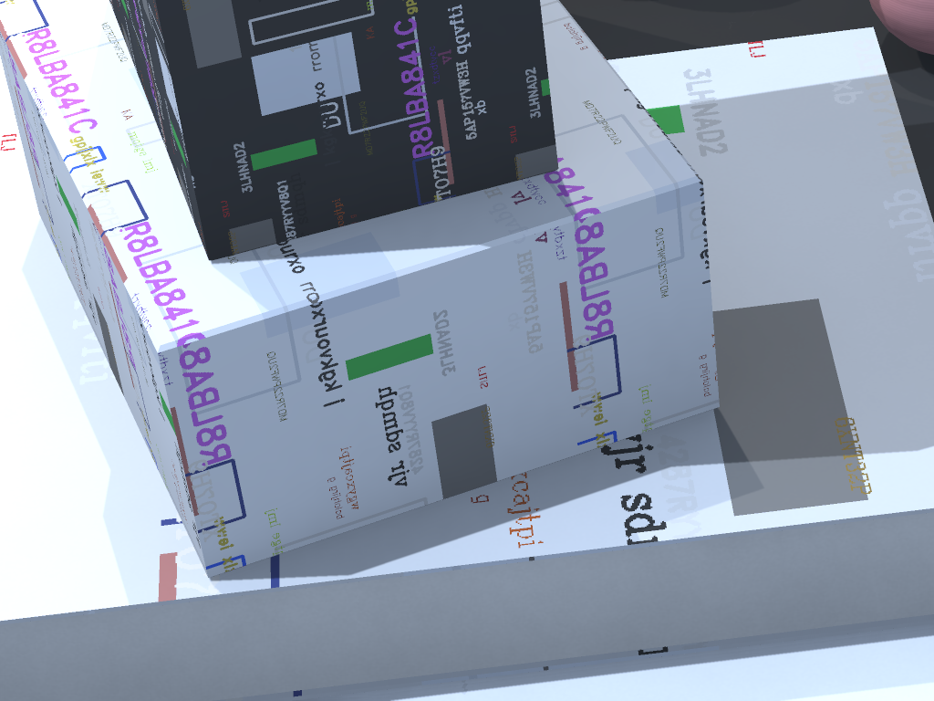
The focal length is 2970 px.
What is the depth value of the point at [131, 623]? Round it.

Around 54 cm

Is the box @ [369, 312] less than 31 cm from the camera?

Nope

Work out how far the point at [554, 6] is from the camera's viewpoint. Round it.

Around 58 cm

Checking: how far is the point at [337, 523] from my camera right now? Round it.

Around 55 cm

